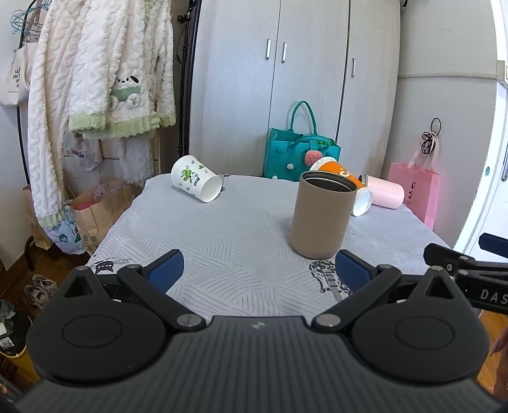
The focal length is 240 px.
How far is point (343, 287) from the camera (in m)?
0.253
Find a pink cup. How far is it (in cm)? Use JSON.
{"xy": [389, 194], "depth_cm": 46.6}
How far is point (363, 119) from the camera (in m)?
1.066
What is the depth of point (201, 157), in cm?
101.8
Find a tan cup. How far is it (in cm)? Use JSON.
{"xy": [325, 198], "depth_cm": 26.2}
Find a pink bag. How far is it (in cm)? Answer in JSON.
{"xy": [418, 181], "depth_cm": 83.8}
